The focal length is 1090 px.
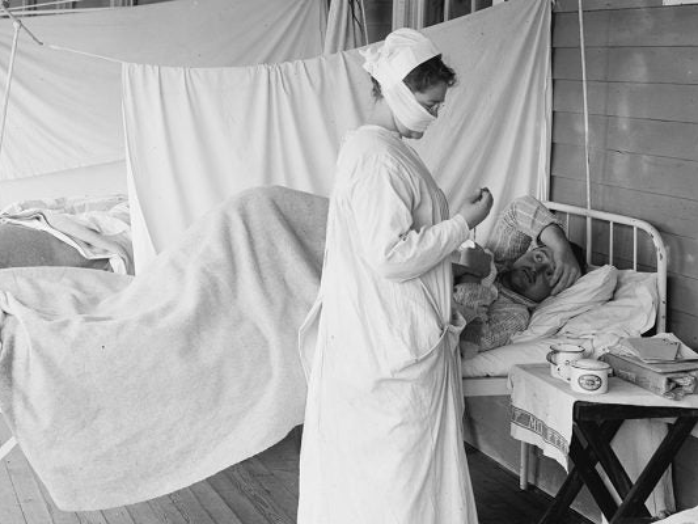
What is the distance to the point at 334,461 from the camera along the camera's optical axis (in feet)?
9.05

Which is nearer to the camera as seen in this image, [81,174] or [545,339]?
[545,339]

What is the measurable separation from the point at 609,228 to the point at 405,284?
4.55ft

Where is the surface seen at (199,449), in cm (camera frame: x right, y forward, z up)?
(-44, 317, -55)

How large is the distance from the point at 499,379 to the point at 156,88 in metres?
1.68

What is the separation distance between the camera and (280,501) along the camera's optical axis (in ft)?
12.4

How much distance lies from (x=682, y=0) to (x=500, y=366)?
127 cm

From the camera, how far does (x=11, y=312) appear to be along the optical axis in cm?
326

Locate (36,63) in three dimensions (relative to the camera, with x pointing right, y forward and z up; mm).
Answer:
(-1672, 5794, 1060)

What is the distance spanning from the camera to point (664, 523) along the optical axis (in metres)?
2.11

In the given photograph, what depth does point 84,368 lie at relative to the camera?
10.2 feet

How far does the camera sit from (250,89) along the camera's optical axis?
410cm

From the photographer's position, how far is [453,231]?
2599mm

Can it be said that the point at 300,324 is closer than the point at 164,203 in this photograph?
Yes

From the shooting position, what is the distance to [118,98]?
622 centimetres

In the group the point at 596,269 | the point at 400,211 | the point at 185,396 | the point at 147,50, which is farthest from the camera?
the point at 147,50

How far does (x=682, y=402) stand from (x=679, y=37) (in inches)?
46.5

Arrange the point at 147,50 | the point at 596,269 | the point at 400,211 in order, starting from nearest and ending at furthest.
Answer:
the point at 400,211, the point at 596,269, the point at 147,50

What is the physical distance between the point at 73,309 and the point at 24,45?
266 centimetres

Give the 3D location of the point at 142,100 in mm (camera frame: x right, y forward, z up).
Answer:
(-763, 4003, 596)

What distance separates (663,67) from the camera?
349cm

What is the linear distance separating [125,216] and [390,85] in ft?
9.14

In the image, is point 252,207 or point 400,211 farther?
point 252,207
